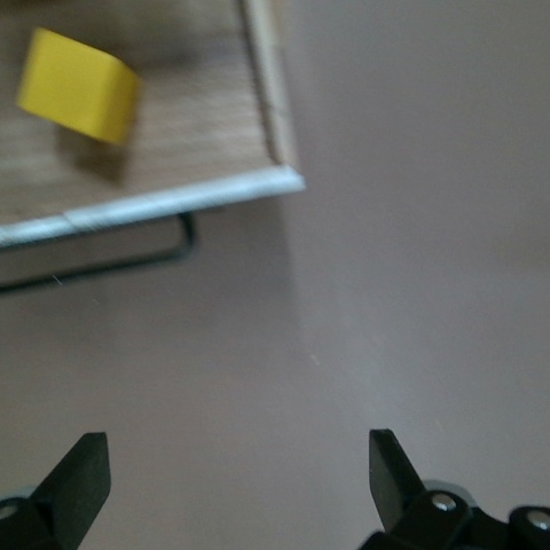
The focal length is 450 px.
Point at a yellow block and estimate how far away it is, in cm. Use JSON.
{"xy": [76, 85], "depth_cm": 27.0}
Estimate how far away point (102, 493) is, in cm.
14.4
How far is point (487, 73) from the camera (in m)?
0.421
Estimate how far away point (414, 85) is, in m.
0.424
